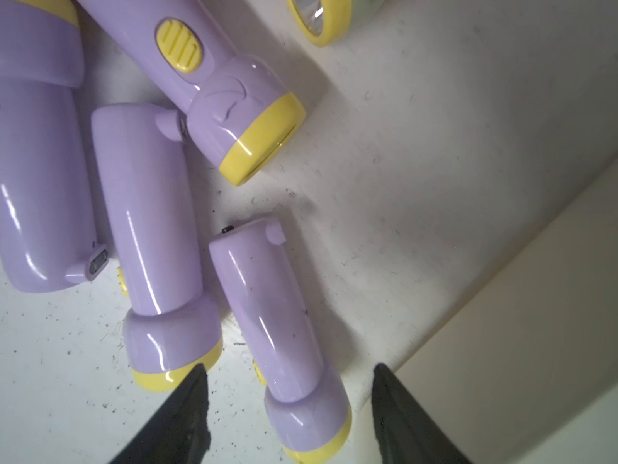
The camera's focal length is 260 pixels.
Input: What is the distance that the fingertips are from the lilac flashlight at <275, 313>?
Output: About 34 millimetres.
